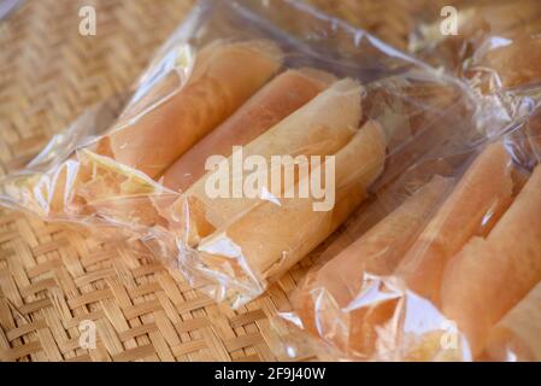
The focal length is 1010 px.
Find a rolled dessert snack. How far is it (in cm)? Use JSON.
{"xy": [292, 222], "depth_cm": 44.6}
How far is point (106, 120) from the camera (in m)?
0.535
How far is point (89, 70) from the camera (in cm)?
56.9
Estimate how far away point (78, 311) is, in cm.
45.6
